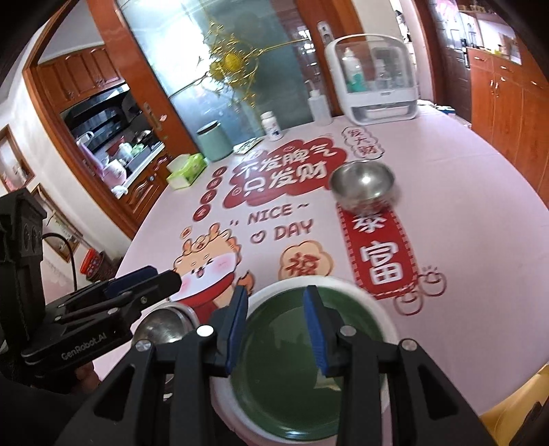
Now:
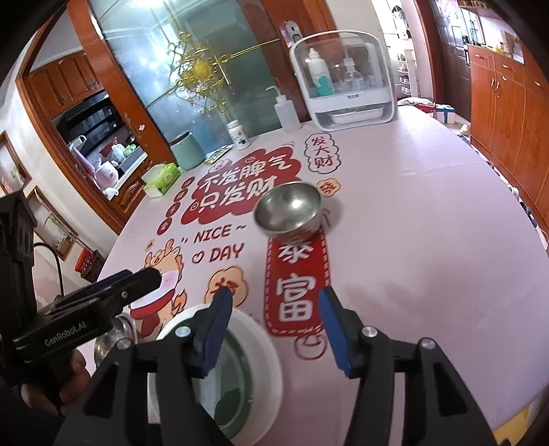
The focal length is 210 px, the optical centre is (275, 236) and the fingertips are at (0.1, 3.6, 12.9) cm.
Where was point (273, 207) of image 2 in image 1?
[346, 181]
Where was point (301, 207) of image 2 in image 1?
[374, 180]
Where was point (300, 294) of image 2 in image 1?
[386, 259]
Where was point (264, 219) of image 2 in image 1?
[341, 190]
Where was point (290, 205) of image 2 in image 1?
[362, 179]
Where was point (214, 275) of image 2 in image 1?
[285, 251]
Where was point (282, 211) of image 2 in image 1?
[357, 183]
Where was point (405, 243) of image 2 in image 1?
[457, 213]
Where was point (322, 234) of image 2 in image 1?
[388, 207]
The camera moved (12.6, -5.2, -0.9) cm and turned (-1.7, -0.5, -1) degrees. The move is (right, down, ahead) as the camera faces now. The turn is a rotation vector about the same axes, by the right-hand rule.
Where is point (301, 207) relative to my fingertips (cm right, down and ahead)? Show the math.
Same point in image 1: (374, 180)
Lens distortion: too large to triangulate
Depth by eye ~ 32.4 cm
Right of the camera = (x - centre x) * depth / focal length = (301 - 275) * 32.4 / 210 = 4.0 cm
Down from the camera = (y - centre y) * depth / focal length = (207 - 236) * 32.4 / 210 = -4.5 cm
From the fingertips = (right, down, depth) - fingertips = (4.0, -4.5, 32.4) - (0.1, 3.6, 12.9) = (3.9, -8.1, 19.5) cm
Would closing now pinch that exact spot? no
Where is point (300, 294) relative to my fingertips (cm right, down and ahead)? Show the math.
Same point in image 1: (386, 259)
Lens distortion: too large to triangulate
Depth by eye ~ 27.5 cm
Right of the camera ~ 3.4 cm
Down from the camera ~ 7.9 cm
From the fingertips = (right, down, depth) - fingertips = (3.4, 7.9, 27.5) - (0.1, 3.6, 12.9) = (3.3, 4.3, 14.6) cm
Would closing now pinch that exact spot? no
